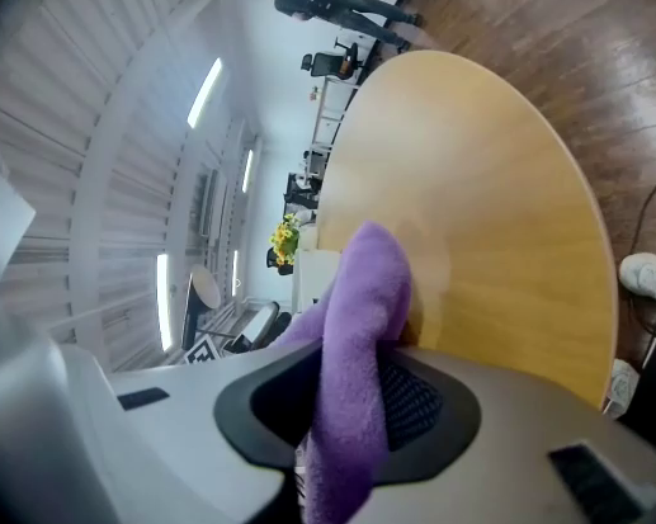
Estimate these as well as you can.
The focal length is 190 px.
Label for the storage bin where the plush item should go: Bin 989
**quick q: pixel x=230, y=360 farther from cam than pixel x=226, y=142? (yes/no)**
no

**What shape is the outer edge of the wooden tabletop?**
Rounded

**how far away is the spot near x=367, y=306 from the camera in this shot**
96 mm from the camera.

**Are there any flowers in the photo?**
Yes, there are.

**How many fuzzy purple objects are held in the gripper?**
One

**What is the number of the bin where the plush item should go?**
The plush item should go in bin 989.

